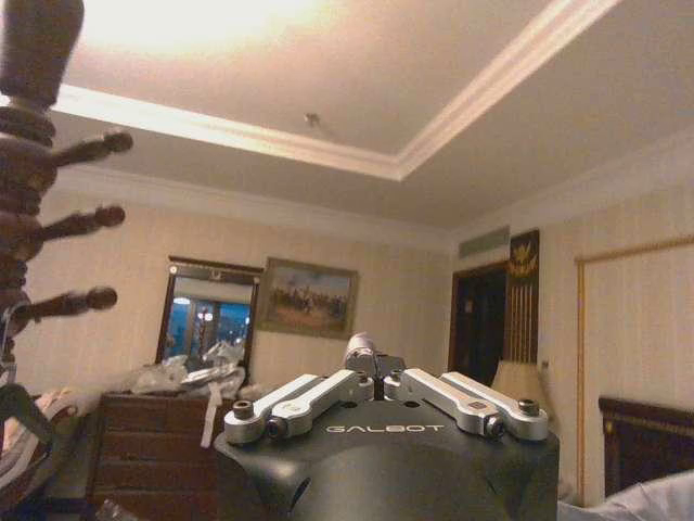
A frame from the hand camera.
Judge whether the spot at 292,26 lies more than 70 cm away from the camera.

yep

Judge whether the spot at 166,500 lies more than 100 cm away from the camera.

yep

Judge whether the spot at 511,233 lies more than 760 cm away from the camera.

nope

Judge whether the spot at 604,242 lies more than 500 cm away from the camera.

nope

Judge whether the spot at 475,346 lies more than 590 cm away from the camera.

nope

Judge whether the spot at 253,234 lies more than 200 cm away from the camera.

yep

